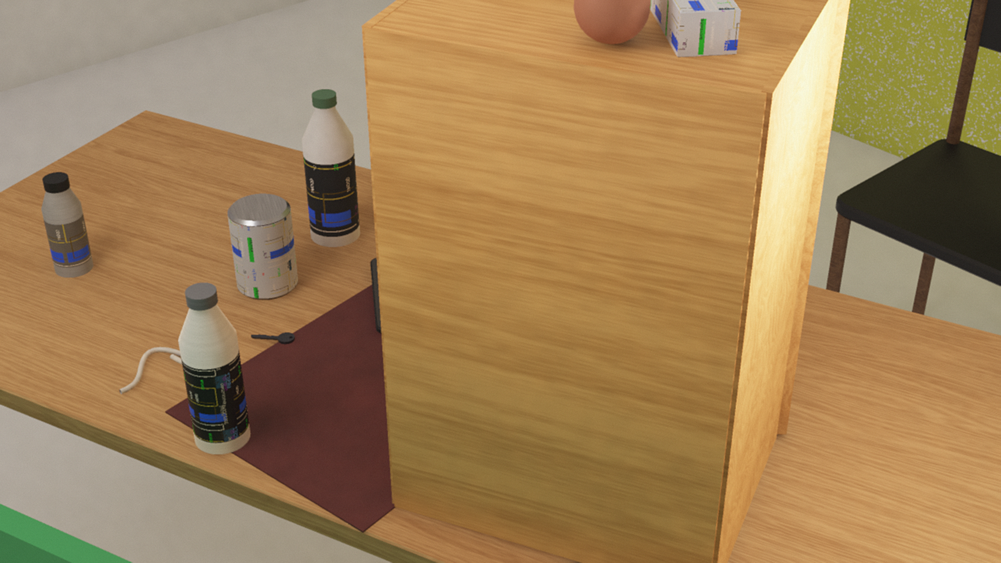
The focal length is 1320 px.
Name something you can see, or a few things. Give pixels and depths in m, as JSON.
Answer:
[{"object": "key", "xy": [280, 338], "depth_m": 1.512}, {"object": "can", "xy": [263, 246], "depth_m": 1.544}]

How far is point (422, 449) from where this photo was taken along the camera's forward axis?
122.2 cm

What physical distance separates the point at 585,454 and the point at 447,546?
0.597 feet

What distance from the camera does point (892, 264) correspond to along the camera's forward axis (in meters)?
3.25

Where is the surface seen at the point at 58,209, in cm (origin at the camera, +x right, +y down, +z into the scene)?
(-53.2, -8.6, 158.3)

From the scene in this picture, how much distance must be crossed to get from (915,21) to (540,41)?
2812 millimetres

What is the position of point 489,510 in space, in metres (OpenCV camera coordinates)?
(-0.011, 0.213, 1.228)

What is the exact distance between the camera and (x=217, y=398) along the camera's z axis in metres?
1.31

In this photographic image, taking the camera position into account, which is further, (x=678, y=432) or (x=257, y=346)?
(x=257, y=346)

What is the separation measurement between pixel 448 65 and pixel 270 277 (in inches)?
25.02

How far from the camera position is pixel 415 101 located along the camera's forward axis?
1028 millimetres

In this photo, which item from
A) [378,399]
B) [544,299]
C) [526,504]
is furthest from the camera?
[378,399]

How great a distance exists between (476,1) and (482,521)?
48.5 centimetres

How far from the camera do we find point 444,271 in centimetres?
110.4

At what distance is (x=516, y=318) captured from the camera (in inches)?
43.24

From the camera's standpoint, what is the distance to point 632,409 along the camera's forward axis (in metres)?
1.10

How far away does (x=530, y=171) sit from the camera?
3.341 ft

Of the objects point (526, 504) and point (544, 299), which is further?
point (526, 504)
